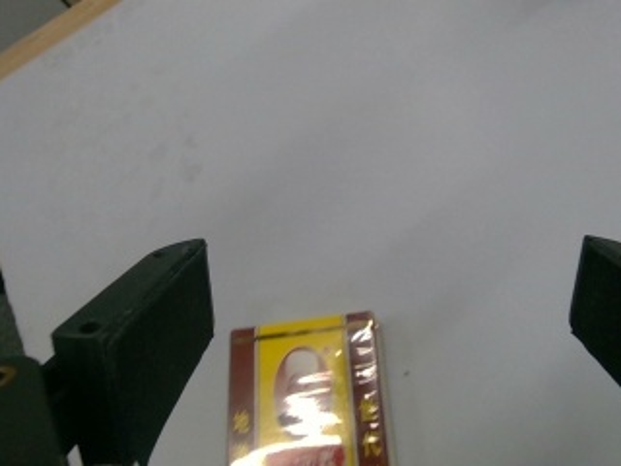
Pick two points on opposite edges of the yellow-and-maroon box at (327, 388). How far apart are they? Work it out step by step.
Physical size ≈ 5.8 cm
Opposite edges: (229, 388), (381, 388)
Apparent size = 381 - 229 = 152 px
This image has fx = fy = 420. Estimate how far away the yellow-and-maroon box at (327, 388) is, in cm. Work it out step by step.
Depth = focal length · physical size / apparent size = 420 · 5.8 / 152 = 16.0 cm
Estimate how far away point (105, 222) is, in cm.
23.7
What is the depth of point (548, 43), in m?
0.224
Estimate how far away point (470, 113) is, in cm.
21.7
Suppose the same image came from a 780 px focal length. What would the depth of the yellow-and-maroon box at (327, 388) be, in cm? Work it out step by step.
Depth = focal length · physical size / apparent size = 780 · 5.8 / 152 = 29.8 cm
